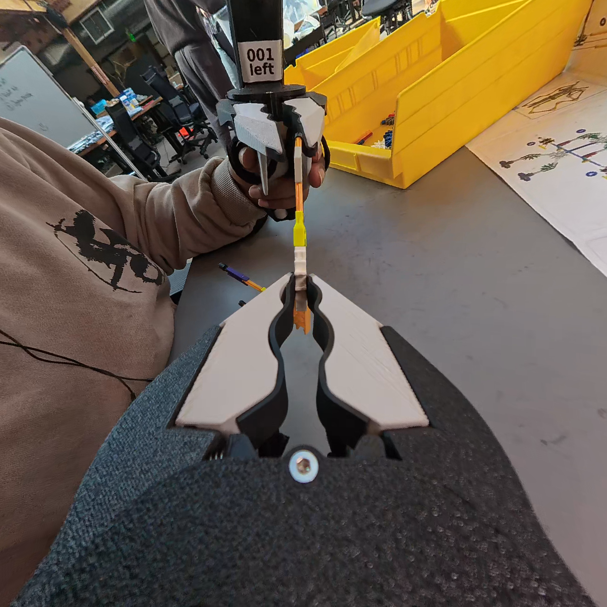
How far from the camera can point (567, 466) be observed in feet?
0.412

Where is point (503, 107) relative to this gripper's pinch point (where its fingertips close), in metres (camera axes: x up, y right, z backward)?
(0.223, 0.243, -0.157)

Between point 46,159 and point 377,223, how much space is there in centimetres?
39.0

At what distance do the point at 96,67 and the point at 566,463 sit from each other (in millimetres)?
7637

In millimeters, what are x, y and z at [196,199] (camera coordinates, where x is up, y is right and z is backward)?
(145, -149, -353)

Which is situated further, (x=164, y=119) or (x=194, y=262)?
(x=164, y=119)

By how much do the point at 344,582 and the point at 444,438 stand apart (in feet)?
0.121

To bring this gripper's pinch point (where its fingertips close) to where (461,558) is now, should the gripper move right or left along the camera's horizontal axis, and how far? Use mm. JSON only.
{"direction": "right", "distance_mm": 25}

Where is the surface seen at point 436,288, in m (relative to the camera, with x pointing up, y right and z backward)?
(0.012, 0.111, -0.214)

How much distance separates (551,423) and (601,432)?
0.73 inches

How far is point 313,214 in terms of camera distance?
368 millimetres

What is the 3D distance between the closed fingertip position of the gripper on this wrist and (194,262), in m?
0.332

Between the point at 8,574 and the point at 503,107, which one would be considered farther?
the point at 503,107

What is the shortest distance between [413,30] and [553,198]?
0.376m

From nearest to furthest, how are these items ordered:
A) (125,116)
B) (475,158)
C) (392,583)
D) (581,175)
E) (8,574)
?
1. (392,583)
2. (8,574)
3. (581,175)
4. (475,158)
5. (125,116)

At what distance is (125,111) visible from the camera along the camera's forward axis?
2884mm

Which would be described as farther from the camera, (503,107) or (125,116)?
(125,116)

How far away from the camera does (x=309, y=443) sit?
0.591ft

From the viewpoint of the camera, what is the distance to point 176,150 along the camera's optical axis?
4.245m

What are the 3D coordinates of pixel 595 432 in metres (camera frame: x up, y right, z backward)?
(-0.065, 0.147, -0.128)

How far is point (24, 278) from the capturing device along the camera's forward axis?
0.705 ft

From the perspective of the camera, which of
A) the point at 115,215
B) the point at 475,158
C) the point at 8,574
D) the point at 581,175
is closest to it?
the point at 8,574

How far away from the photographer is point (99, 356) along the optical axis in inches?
9.41

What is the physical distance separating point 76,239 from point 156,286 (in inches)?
3.56

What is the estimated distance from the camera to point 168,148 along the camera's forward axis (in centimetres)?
473.1

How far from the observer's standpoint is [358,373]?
0.077 meters

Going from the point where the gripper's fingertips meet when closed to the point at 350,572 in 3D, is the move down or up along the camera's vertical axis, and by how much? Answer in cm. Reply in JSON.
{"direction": "down", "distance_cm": 5.6}
